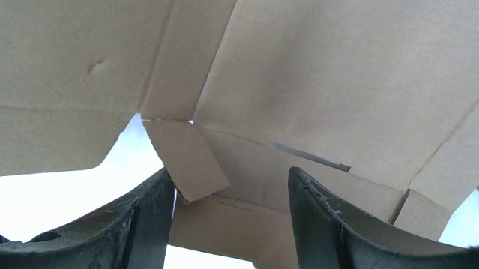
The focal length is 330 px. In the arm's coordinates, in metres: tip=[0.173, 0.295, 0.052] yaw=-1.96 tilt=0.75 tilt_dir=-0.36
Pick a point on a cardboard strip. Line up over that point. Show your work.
Cardboard strip: pixel (179, 143)
Where the gripper would land: (231, 173)
Gap right in the picture ≈ -0.022 m
Gap up in the picture ≈ 0.015 m
Picture right, in the arm's axes = (cos(yaw), sin(yaw)) = (cos(-1.96), sin(-1.96)) = (-0.379, -0.925)
Picture up, in the arm's axes = (-sin(yaw), cos(yaw)) = (0.925, -0.379)
Move = gap right × picture right + gap up × picture up = -0.022 × (-0.379, -0.925) + 0.015 × (0.925, -0.379) = (0.022, 0.015) m
Goal = tip + move = (0.173, 0.295) + (0.022, 0.015) = (0.195, 0.310) m
Length of the move = √(0.022² + 0.015²) = 0.027 m
Lined up before the move (within 0.02 m)? 0.027 ≥ 0.02, so no
